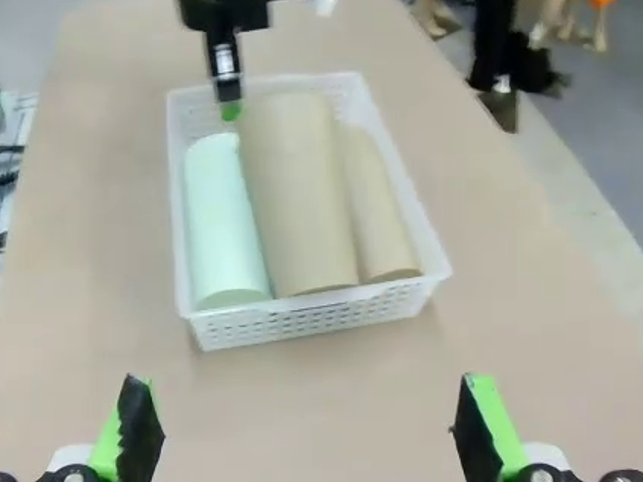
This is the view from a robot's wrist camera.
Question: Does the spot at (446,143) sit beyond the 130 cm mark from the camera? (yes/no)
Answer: No

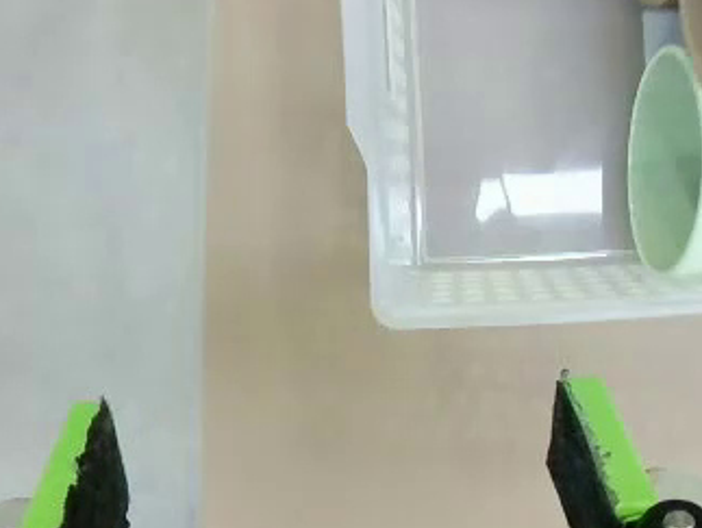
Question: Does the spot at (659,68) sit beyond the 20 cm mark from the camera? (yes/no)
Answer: Yes

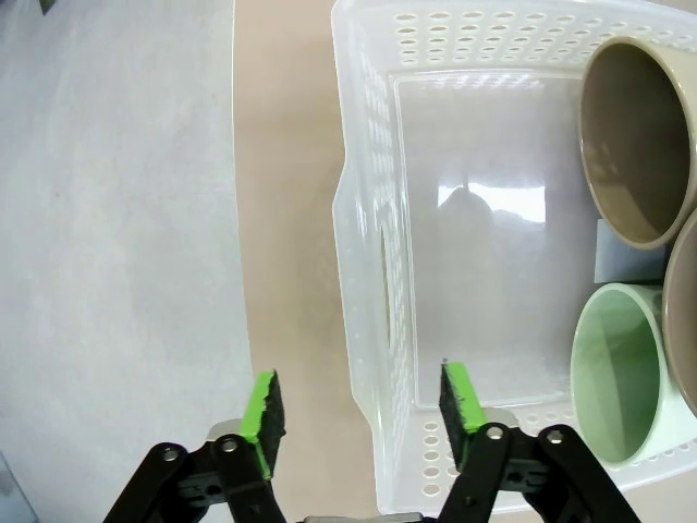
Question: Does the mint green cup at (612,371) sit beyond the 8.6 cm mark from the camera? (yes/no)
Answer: Yes

